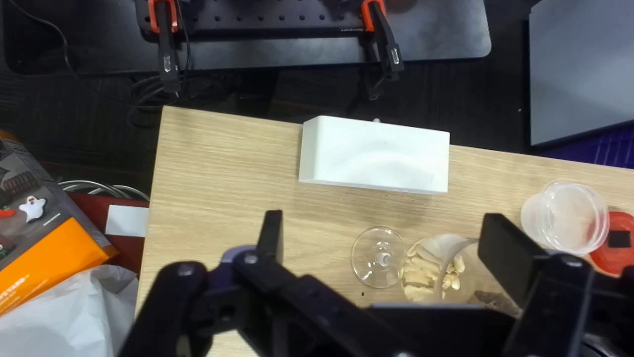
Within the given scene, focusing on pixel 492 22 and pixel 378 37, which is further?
pixel 492 22

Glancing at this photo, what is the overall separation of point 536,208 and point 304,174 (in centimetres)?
32.0

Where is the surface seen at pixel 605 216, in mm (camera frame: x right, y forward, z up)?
(406, 514, -52)

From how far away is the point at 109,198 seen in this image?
0.599 metres

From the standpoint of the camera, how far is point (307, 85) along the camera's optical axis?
1283mm

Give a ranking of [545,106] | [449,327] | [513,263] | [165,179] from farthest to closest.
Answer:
[545,106], [165,179], [513,263], [449,327]

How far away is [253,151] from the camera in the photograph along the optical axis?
1.487 ft

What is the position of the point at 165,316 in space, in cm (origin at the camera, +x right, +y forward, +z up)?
(-3.7, 8.9, -3.3)

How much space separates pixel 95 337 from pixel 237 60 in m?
0.391

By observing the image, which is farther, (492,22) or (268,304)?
(492,22)

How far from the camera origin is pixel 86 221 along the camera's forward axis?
0.561 meters

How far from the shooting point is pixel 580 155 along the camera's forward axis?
47.29 inches

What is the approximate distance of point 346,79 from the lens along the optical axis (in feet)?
4.315

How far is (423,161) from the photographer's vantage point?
44.1 cm

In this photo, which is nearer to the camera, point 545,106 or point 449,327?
point 449,327

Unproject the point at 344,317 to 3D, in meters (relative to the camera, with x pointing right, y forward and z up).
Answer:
(0.006, 0.083, -0.031)

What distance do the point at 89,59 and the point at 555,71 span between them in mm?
1456

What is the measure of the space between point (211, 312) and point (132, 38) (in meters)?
0.410

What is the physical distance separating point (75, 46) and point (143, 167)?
32.30 inches

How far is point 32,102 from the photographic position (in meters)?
1.130

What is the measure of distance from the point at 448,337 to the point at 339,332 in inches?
1.08

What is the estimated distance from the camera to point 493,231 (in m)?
0.149

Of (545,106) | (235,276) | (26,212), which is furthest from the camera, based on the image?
(545,106)
